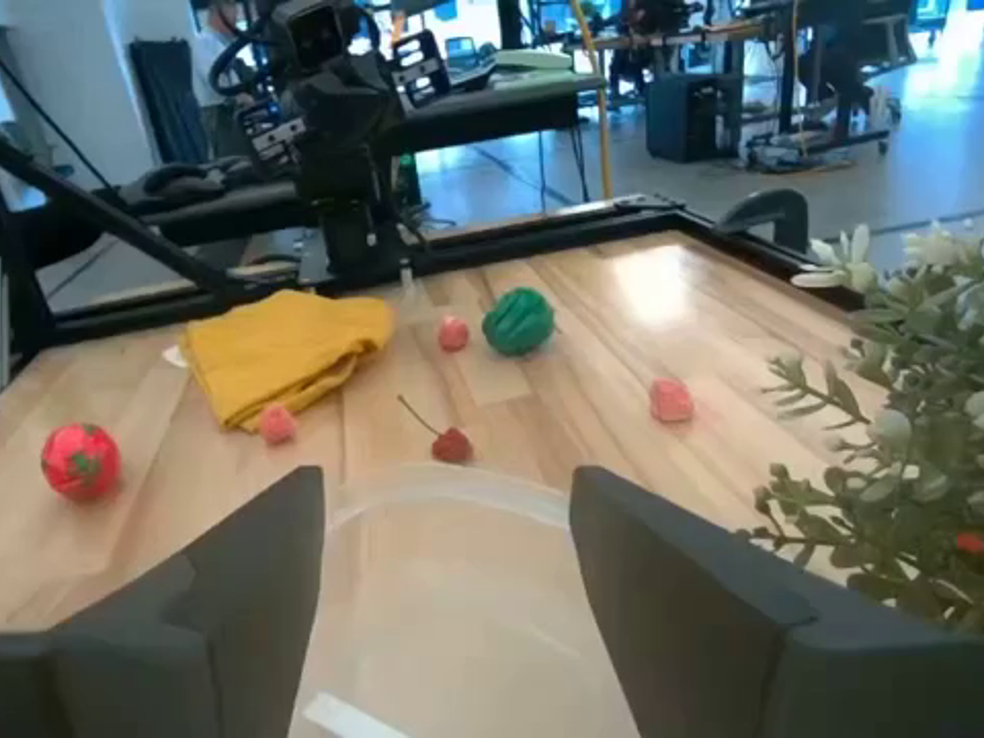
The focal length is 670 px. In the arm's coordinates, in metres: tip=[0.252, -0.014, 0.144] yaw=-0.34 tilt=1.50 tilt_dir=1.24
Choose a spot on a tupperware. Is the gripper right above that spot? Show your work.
Tupperware: pixel (441, 538)
Where the gripper would land: below the picture
Offset right in the picture ≈ -0.016 m
Offset up in the picture ≈ 0.191 m
Picture right, in the arm's axes = (cos(yaw), sin(yaw)) = (cos(-0.34), sin(-0.34)) = (0.943, -0.333)
Picture up, in the arm's axes = (-sin(yaw), cos(yaw)) = (0.333, 0.943)
Move = offset right * picture right + offset up * picture up = -0.016 * (0.943, -0.333) + 0.191 * (0.333, 0.943) = (0.049, 0.185) m
Goal = tip + move = (0.252, -0.014) + (0.049, 0.185) = (0.301, 0.171) m
Distance to move = sqrt(0.049^2 + 0.185^2) = 0.191 m
Lined up (within 0.02 m)? 0.191 >= 0.02, so no
